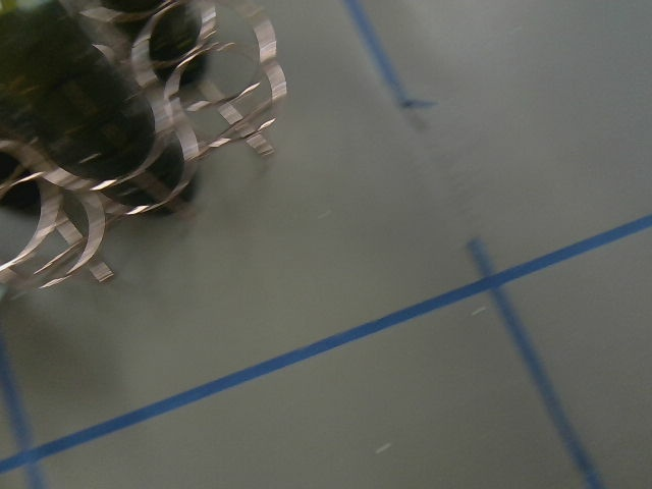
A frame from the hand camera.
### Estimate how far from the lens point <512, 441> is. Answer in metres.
0.361 m

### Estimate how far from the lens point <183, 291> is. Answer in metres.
0.386 m

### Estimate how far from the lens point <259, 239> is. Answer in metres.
0.395 m

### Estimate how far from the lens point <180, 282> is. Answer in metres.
0.388 m

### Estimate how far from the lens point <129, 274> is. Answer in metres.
0.389 m

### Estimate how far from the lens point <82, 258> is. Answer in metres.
0.390 m

